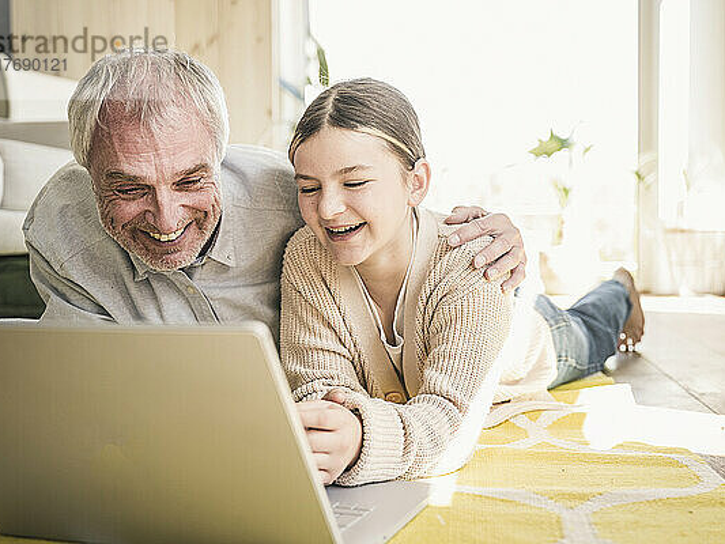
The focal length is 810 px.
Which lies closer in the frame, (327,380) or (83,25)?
(327,380)

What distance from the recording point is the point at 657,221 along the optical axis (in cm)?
442

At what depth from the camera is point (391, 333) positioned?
1.26 metres

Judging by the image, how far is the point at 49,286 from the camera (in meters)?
1.38

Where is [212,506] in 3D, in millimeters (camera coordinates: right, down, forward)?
(-138, 217, 755)

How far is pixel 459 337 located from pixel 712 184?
3621 millimetres

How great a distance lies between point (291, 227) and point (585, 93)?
3.48m

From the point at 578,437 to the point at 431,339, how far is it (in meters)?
0.33

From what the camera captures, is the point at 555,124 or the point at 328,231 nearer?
the point at 328,231

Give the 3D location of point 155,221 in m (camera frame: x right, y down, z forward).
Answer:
(-0.29, -0.07, 1.14)

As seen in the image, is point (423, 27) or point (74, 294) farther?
point (423, 27)

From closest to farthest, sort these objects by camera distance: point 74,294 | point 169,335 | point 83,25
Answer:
point 169,335
point 74,294
point 83,25

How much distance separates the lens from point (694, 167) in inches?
169

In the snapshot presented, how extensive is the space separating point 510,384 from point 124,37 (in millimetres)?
2707

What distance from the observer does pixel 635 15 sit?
4.43 m

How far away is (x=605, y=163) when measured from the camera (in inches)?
176

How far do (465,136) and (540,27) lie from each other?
727 mm

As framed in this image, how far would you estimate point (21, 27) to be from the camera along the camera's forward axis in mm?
3295

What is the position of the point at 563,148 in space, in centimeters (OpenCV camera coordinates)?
(105, -64, 423)

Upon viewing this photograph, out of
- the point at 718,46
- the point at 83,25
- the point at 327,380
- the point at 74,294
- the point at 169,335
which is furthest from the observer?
the point at 718,46

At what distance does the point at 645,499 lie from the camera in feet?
3.12

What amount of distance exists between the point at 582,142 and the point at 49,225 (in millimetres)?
3612

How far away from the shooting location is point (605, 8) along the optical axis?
4448 millimetres
